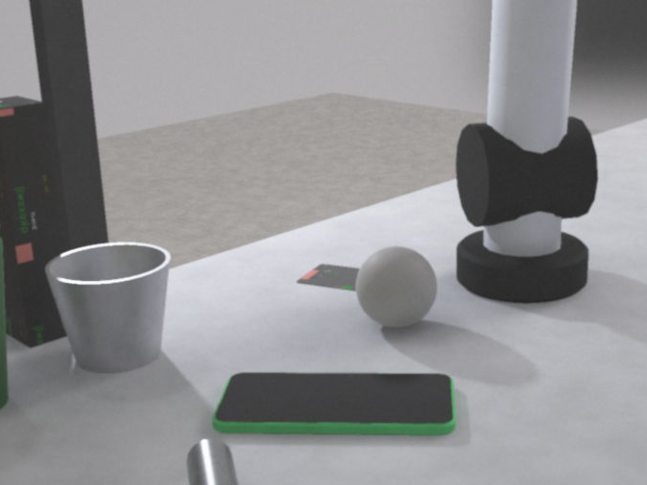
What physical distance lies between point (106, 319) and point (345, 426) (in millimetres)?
198

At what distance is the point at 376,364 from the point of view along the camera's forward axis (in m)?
0.733

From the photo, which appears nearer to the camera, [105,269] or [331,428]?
[331,428]

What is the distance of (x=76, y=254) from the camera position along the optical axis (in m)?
0.771

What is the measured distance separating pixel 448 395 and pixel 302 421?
10.1 centimetres

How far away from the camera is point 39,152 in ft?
2.478

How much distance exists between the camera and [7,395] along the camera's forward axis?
697mm

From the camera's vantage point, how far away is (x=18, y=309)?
78.2 cm

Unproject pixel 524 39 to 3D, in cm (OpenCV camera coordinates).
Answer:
(15.9, -16.0, 78.0)

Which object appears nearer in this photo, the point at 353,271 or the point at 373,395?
the point at 373,395

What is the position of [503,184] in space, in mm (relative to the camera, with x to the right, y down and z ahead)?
(147, -48, 807)

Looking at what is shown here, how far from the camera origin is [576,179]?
81.8 cm

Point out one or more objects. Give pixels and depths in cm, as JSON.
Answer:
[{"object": "box", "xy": [21, 211], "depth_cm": 75.6}, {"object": "ball", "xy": [396, 287], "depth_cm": 76.0}]

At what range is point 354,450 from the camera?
2.020 ft

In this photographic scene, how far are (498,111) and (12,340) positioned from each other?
436mm

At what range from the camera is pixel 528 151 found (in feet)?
2.666

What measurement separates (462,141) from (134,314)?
32.6 cm

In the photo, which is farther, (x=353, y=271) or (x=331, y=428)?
(x=353, y=271)
